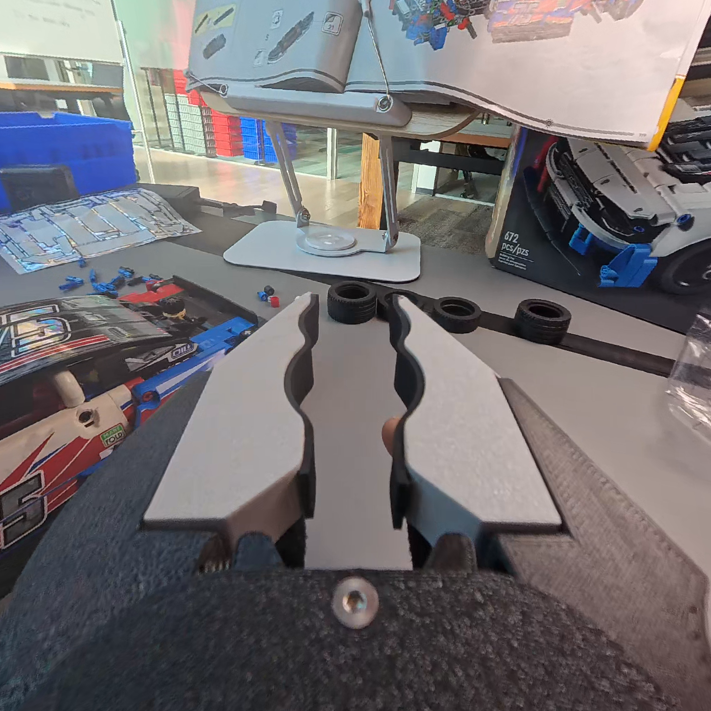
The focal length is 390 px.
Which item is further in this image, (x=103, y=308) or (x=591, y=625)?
(x=103, y=308)

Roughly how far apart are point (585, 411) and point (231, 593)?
10.52 inches

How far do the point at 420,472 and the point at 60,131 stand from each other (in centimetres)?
75.5

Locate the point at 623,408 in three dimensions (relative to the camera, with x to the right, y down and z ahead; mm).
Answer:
(181, 35, 262)

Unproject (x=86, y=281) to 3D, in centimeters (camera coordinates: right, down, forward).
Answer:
(-26.4, -7.5, 37.6)

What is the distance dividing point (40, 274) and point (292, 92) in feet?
1.00

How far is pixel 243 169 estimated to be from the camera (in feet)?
14.22

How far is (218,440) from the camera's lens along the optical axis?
78mm

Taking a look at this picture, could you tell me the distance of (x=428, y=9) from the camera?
0.899 ft

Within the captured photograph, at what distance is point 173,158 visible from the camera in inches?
184.22

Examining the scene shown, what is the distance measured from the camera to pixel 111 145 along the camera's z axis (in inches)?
24.78

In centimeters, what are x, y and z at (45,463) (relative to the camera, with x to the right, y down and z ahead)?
(-12.8, 4.4, 16.2)

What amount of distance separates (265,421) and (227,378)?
0.059ft

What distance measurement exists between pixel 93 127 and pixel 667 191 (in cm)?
77.1

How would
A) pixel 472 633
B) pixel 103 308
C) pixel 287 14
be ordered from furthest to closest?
1. pixel 287 14
2. pixel 103 308
3. pixel 472 633

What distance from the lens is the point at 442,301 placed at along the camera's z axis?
347 mm

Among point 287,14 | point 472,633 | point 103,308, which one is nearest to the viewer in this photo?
point 472,633

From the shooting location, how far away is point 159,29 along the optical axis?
415.6 cm

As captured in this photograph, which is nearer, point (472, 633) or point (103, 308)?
point (472, 633)

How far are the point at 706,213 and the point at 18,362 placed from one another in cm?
46.0

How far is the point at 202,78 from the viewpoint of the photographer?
0.41 meters

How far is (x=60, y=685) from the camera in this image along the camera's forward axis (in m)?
0.04
